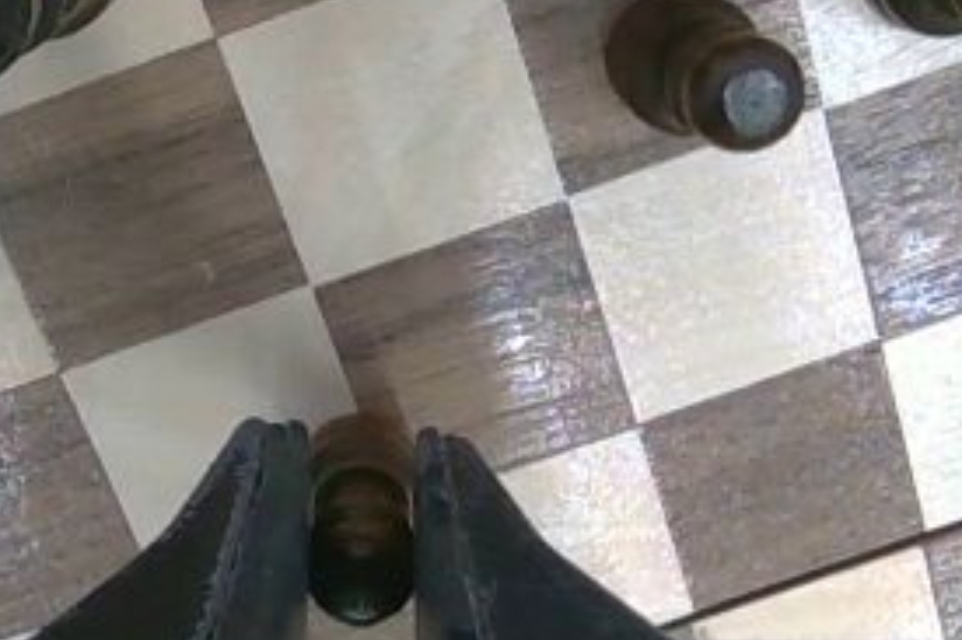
Question: Hey, how wide's the board square at [456, 326]?
Answer: Close to 3.0 cm.

Question: What is the Euclidean distance between the board square at [456, 326] and the dark pawn at [362, 529]?
Answer: Roughly 3.2 cm in a straight line.

Question: Tell me the distance from the viewpoint to the dark pawn at [362, 529].
Answer: 13.6 cm, roughly.

